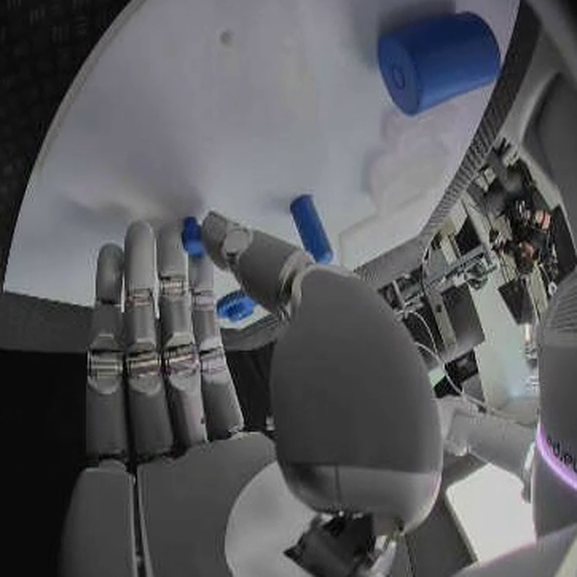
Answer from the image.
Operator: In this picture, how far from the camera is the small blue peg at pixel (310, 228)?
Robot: 5.2 in
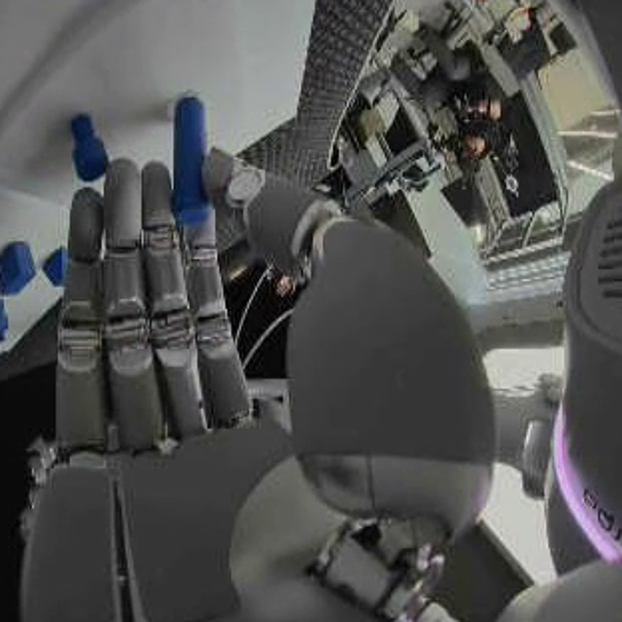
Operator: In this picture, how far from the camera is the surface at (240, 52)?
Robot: 4.0 in
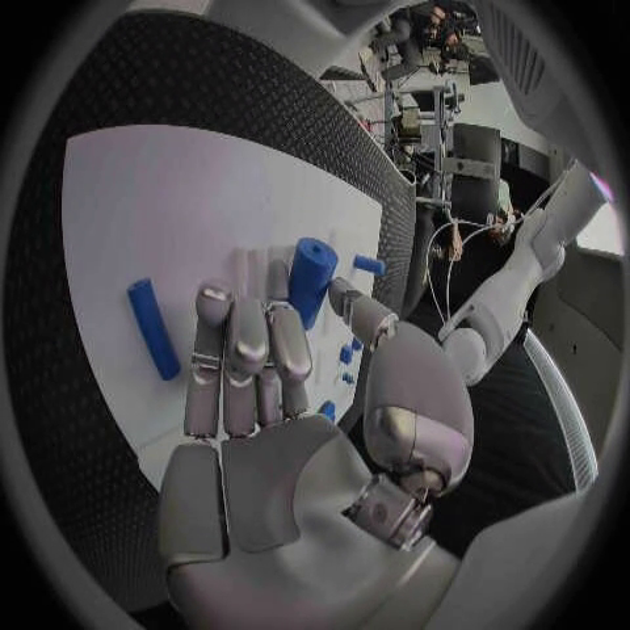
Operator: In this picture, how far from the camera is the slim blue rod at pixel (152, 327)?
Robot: 2.9 in
